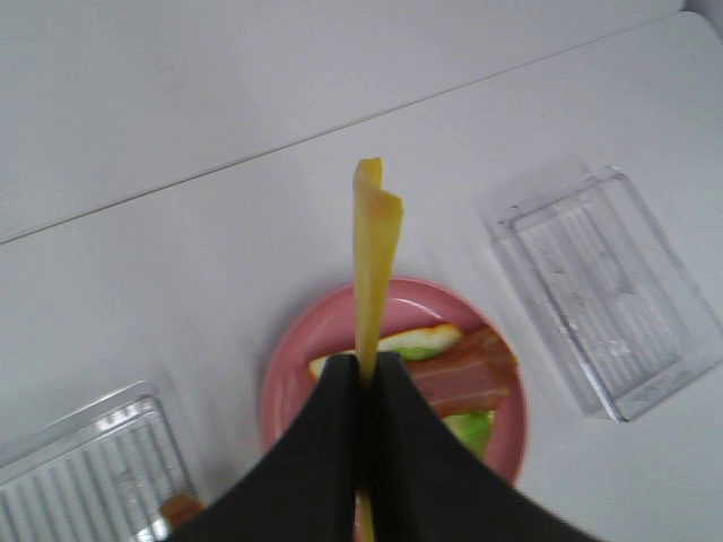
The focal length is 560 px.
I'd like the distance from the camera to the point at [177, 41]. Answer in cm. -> The depth is 51.8 centimetres.
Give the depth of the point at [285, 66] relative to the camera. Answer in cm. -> 53.3 centimetres, roughly.
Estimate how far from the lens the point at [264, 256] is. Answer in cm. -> Maybe 46.8 centimetres.
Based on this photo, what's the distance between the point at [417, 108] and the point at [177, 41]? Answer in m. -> I'd say 0.233 metres.
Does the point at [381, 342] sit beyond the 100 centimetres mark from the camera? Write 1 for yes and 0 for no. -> 0
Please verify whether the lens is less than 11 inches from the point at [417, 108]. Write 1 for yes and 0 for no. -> 0
